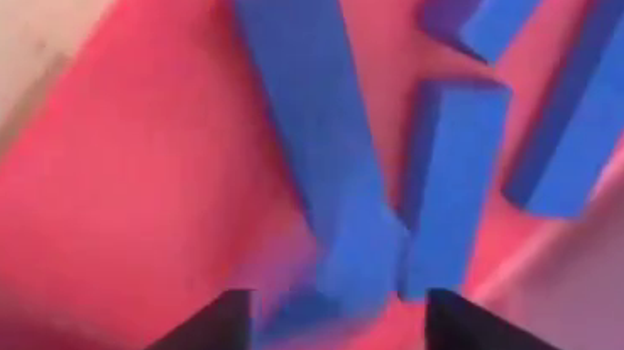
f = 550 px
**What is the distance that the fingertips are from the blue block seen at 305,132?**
0.058 m

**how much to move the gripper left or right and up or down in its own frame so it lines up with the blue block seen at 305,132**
left 0.007 m and up 0.027 m

